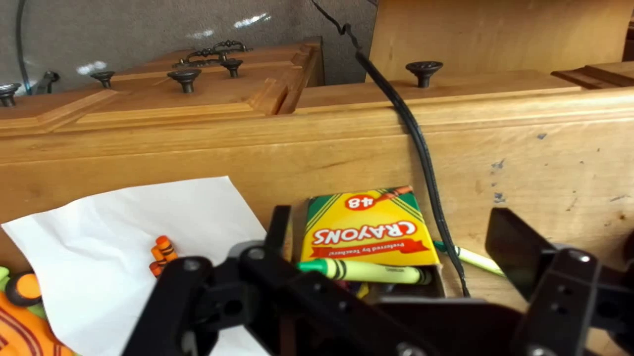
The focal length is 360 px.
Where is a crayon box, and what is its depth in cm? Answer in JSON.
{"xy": [366, 228], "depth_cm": 21.8}
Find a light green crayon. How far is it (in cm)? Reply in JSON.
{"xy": [474, 258], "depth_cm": 27.6}
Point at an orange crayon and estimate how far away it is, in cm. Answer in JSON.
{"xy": [164, 244], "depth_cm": 27.7}
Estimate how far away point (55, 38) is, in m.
0.947
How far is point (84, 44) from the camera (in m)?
0.950
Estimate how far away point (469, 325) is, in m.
0.087
